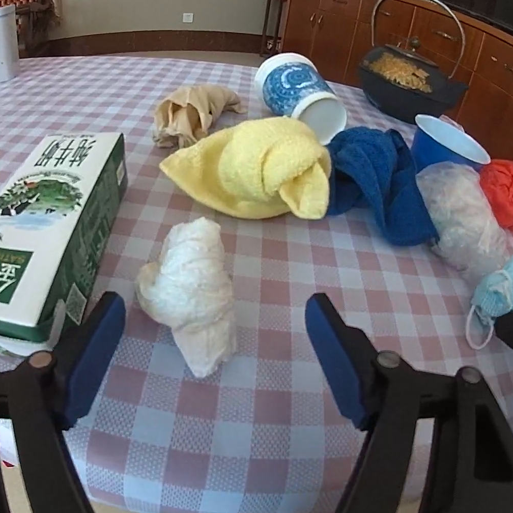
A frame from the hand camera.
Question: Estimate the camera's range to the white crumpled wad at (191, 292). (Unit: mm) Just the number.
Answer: 105

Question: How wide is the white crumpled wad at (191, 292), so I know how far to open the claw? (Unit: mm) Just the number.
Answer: 35

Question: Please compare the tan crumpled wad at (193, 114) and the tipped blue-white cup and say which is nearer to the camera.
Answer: tan crumpled wad

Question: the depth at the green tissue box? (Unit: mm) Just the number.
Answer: 113

